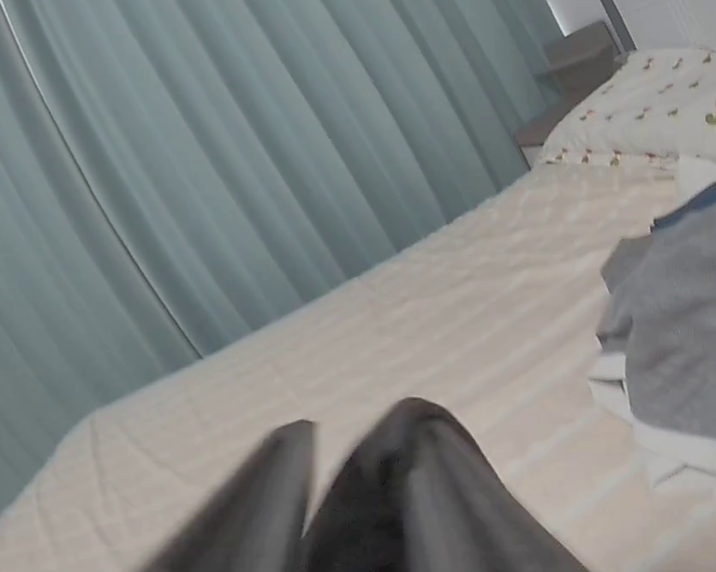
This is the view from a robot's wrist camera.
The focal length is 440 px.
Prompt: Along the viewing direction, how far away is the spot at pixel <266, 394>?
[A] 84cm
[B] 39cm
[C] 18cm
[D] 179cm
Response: A

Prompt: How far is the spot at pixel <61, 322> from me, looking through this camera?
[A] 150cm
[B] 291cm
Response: A

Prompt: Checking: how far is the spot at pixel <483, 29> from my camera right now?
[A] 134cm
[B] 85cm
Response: A

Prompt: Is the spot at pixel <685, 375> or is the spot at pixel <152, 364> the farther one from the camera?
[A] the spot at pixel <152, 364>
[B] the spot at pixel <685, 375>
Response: A

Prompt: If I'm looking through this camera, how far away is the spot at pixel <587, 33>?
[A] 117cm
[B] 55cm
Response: A

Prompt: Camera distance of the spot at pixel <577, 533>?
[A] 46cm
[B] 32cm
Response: B

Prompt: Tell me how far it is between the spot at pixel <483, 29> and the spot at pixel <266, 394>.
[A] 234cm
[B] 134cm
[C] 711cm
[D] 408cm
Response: B

